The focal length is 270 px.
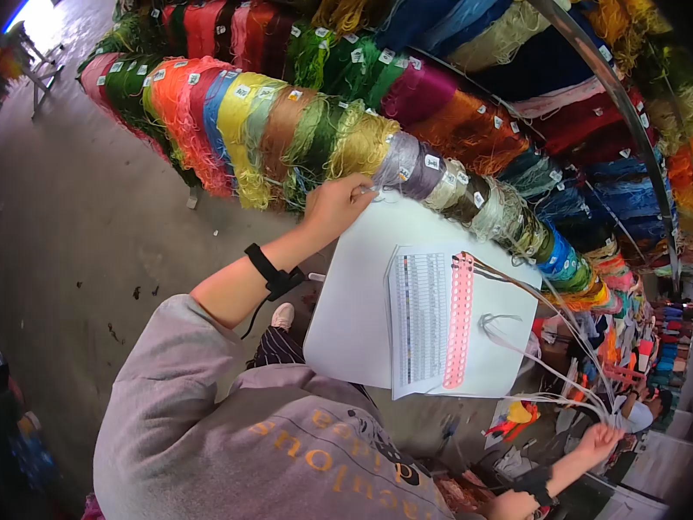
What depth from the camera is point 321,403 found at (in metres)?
0.290

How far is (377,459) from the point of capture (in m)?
0.239

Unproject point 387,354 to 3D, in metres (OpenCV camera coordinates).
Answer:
(0.076, 0.174, 0.468)

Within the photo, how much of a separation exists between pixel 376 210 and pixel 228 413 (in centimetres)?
38.9

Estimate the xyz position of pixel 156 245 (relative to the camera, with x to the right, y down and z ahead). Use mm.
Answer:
(-947, -75, 1092)

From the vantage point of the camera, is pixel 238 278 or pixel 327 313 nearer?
pixel 238 278

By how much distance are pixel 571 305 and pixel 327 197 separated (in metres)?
1.001

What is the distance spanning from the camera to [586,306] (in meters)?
0.697

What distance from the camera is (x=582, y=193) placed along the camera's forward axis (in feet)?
1.584

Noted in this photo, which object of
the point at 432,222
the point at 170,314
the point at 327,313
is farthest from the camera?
the point at 432,222

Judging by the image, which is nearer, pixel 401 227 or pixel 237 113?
pixel 237 113

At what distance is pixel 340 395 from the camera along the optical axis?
0.428 meters

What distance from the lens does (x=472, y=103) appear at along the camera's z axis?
40.9cm

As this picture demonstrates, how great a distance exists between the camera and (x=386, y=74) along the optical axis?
1.311ft

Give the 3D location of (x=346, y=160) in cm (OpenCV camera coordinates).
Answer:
(0.0, -15.7, 40.4)

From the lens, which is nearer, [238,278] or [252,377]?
[238,278]

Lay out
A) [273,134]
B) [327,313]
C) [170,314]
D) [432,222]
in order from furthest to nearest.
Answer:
1. [432,222]
2. [327,313]
3. [273,134]
4. [170,314]

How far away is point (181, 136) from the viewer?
394 millimetres

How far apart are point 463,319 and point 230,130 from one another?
57.8 centimetres

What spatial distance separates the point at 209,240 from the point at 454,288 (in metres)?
1.111

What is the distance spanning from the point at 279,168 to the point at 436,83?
34.8cm

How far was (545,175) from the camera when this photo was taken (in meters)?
0.484

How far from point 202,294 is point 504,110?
633 mm
